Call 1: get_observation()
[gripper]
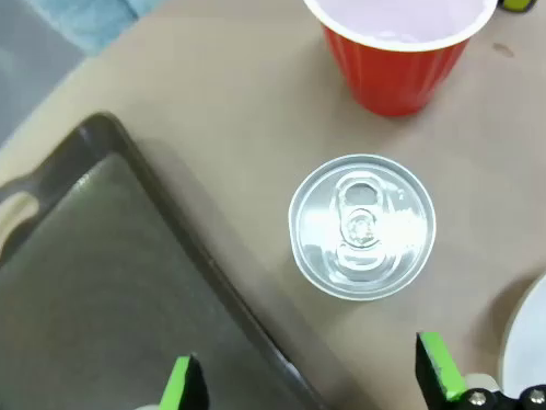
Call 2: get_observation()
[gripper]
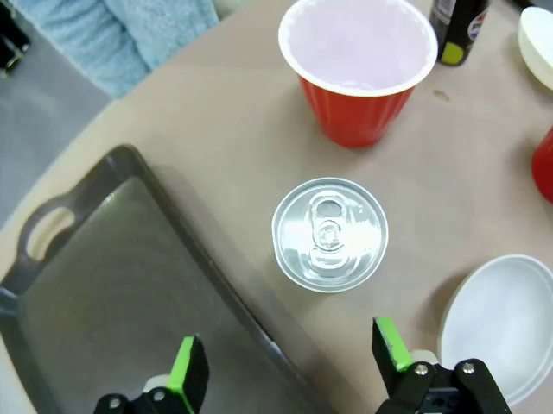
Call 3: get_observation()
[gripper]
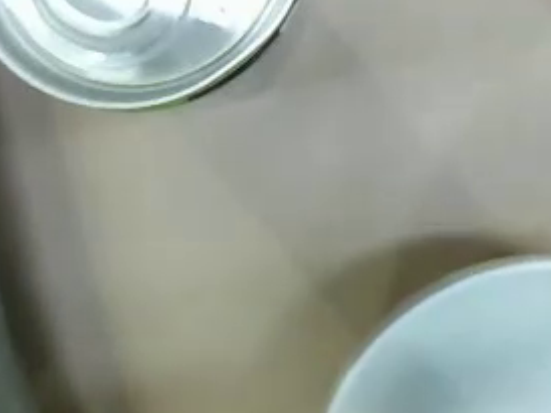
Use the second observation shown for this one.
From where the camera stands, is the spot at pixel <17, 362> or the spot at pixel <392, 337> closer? the spot at pixel <392, 337>
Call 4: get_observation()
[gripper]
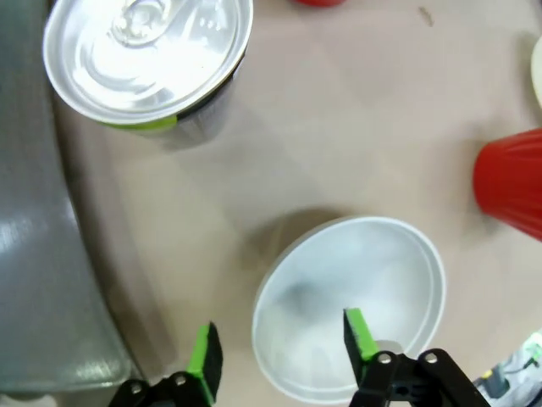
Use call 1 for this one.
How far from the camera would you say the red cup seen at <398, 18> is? Around 230 mm.
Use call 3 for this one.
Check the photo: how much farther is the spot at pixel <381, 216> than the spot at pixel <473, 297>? Depth difference is 29 mm.
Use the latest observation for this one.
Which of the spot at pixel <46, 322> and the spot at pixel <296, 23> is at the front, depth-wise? Pretty sure it's the spot at pixel <46, 322>.
